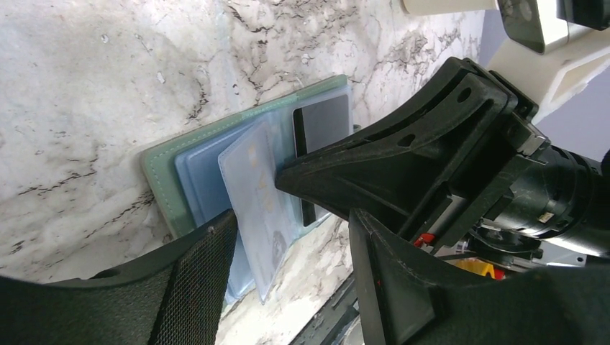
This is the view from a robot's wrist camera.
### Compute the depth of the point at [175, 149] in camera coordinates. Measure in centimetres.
14.2 centimetres

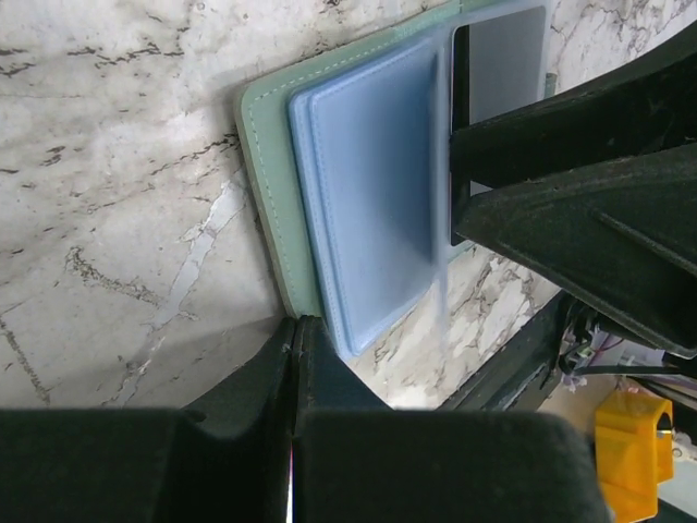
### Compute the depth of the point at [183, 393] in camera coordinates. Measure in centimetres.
12.6 centimetres

